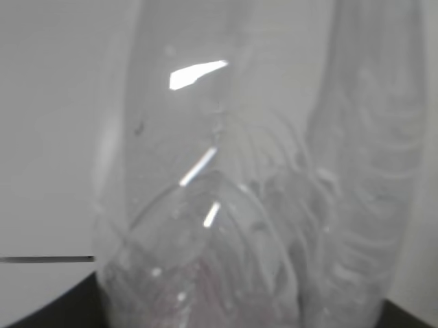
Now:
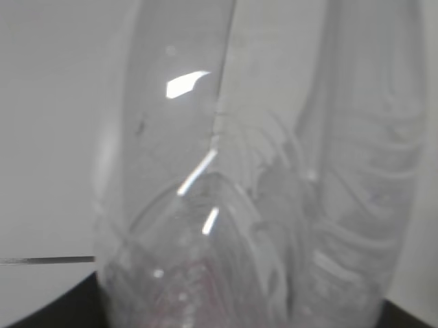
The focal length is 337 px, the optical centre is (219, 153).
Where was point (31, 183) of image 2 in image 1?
[14, 181]
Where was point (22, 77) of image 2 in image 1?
[9, 73]
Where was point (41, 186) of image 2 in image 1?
[23, 184]
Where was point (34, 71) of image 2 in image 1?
[21, 67]
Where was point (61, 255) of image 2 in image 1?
[41, 255]
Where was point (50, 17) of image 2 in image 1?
[39, 13]
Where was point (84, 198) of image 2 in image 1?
[68, 198]
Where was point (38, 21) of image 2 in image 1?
[27, 17]
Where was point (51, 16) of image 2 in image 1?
[40, 12]
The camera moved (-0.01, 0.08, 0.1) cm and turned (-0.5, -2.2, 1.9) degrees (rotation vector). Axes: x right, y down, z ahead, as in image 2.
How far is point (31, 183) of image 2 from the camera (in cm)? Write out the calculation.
Same point in image 1: (14, 181)
Lens distortion: small
Without the rotation = (14, 181) rotated by (0.5, 2.2, -1.9) degrees = (32, 184)
Parallax in x = 32 − 31 = 1 px, too small to triangulate
Estimated depth ≈ 36.0 cm
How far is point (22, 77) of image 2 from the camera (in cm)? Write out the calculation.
Same point in image 1: (9, 73)
Lens distortion: small
Without the rotation = (9, 73) rotated by (0.5, 2.2, -1.9) degrees = (24, 78)
Parallax in x = 24 − 22 = 2 px, too small to triangulate
Estimated depth ≈ 36.9 cm
